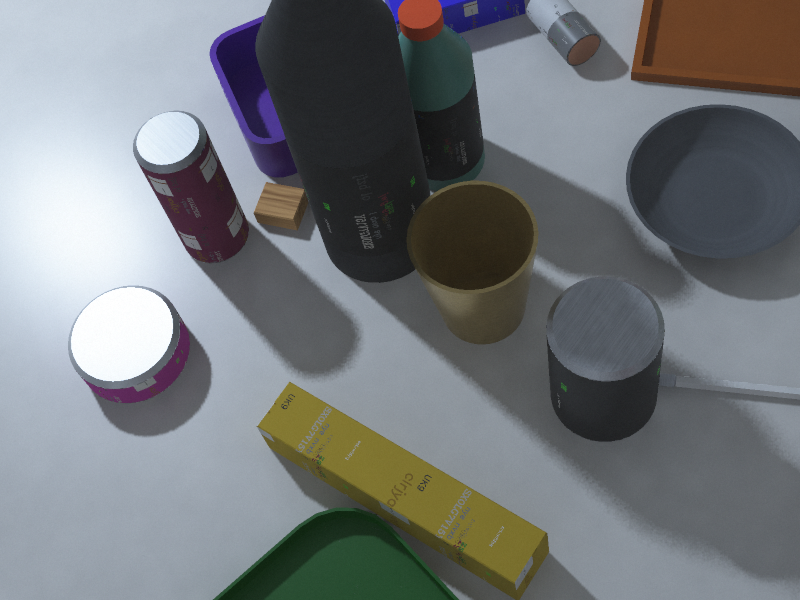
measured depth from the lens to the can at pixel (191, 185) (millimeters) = 889
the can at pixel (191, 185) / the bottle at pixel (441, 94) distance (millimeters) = 187
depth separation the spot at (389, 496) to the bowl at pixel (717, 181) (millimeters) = 125
